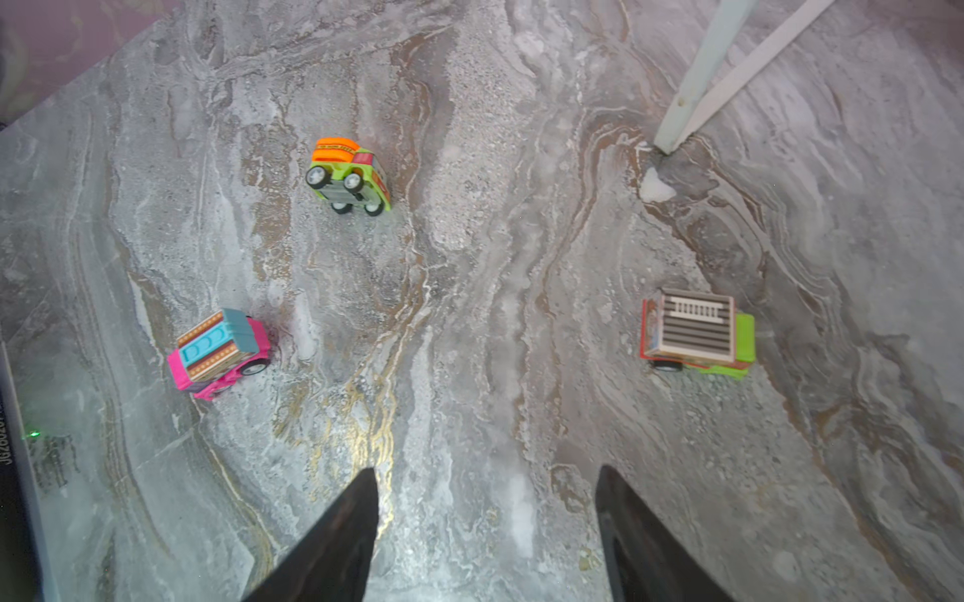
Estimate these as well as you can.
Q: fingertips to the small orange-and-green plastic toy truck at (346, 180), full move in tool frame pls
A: 7.9 cm to the left / 5.7 cm up / 13.5 cm forward
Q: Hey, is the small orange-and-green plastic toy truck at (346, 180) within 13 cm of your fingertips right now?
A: nope
